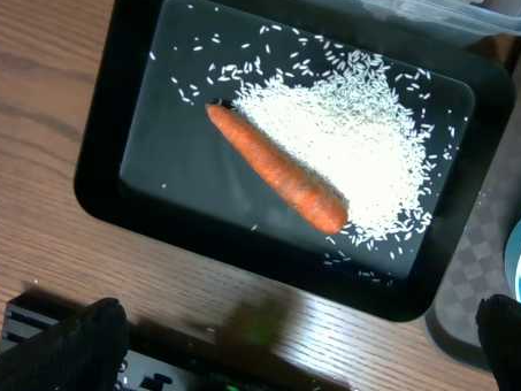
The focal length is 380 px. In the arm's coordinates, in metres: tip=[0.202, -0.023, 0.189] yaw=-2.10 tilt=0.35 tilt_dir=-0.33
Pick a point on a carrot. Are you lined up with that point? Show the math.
Carrot: at (305, 193)
Where the gripper would land: (314, 204)
Error right in the image ≈ -0.006 m
Error up in the image ≈ 0.007 m
Image right, in the arm's axes = (cos(yaw), sin(yaw)) = (cos(-2.10), sin(-2.10)) = (-0.505, -0.863)
Image up, in the arm's axes = (-sin(yaw), cos(yaw)) = (0.863, -0.505)
Move = error right · image right + error up · image up = -0.006 · (-0.505, -0.863) + 0.007 · (0.863, -0.505) = (0.009, 0.002) m
Goal = tip + move = (0.202, -0.023) + (0.009, 0.002) = (0.211, -0.021) m
Distance to move = √(0.009² + 0.002²) = 0.009 m
Lined up (within 0.02 m)? 0.009 < 0.02, so yes
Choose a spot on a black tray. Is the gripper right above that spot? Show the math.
Black tray: at (152, 145)
Where the gripper would land: (314, 204)
Error right in the image ≈ -0.131 m
Error up in the image ≈ 0.039 m
Image right, in the arm's axes = (cos(yaw), sin(yaw)) = (cos(-2.10), sin(-2.10)) = (-0.505, -0.863)
Image up, in the arm's axes = (-sin(yaw), cos(yaw)) = (0.863, -0.505)
Move = error right · image right + error up · image up = -0.131 · (-0.505, -0.863) + 0.039 · (0.863, -0.505) = (0.100, 0.093) m
Goal = tip + move = (0.202, -0.023) + (0.100, 0.093) = (0.302, 0.070) m
Distance to move = √(0.100² + 0.093²) = 0.137 m
Lined up (within 0.02 m)? 0.137 ≥ 0.02, so no
